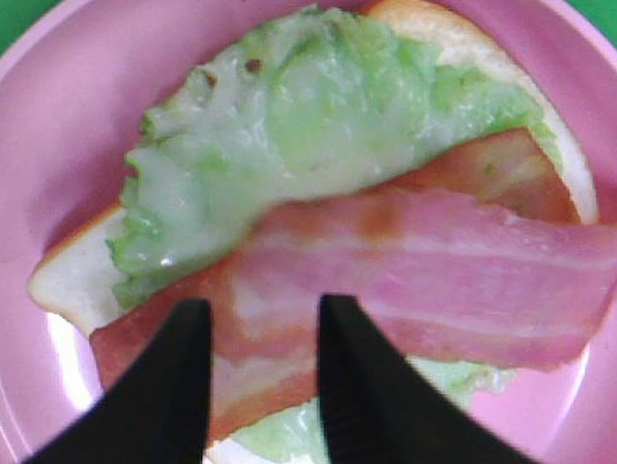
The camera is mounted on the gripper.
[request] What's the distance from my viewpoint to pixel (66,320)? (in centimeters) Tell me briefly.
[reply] Roughly 20 centimeters.
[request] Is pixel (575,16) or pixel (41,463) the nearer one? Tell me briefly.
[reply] Should be pixel (41,463).
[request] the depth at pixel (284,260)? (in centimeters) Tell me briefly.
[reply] About 17 centimeters.
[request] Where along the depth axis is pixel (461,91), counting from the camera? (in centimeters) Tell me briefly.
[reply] It's 18 centimeters away.
